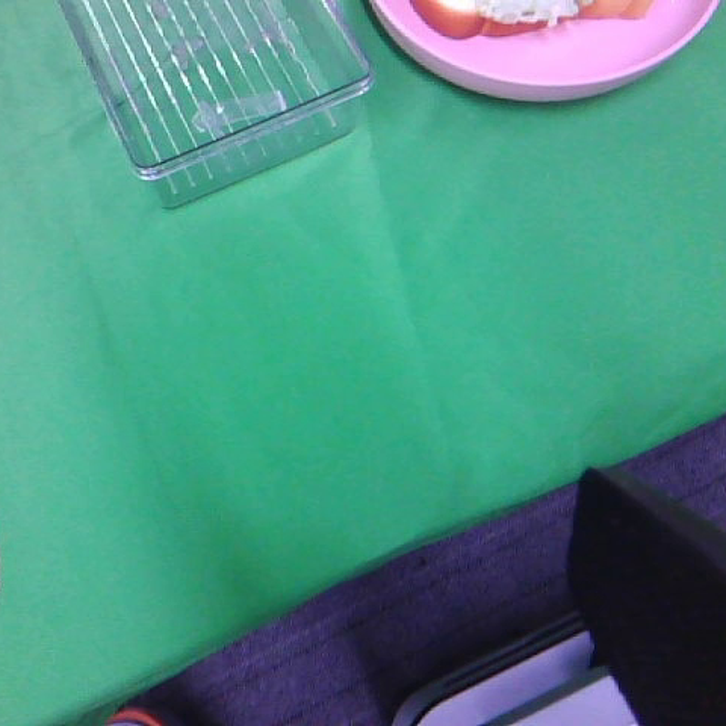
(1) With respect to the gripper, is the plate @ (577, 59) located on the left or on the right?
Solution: Right.
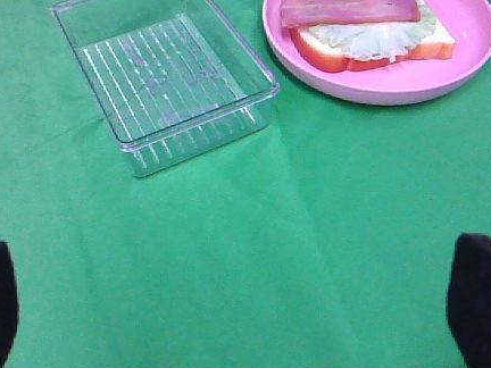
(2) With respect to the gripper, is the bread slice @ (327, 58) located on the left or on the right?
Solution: Right.
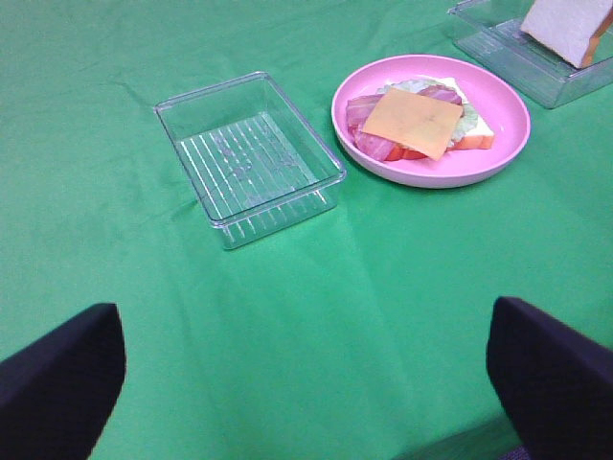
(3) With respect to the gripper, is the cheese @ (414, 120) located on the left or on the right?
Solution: Right.
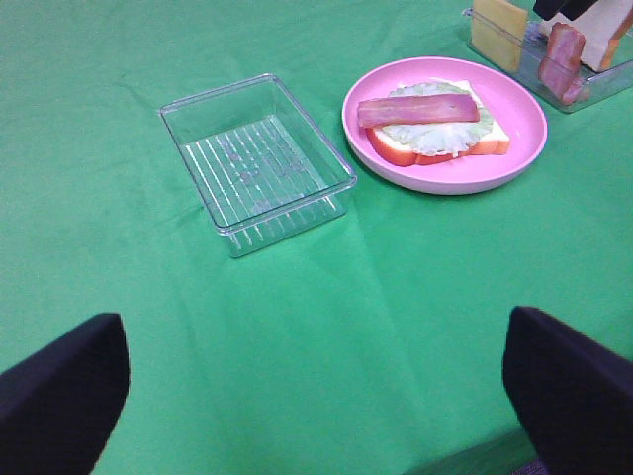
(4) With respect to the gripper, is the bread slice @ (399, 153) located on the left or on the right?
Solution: Right.
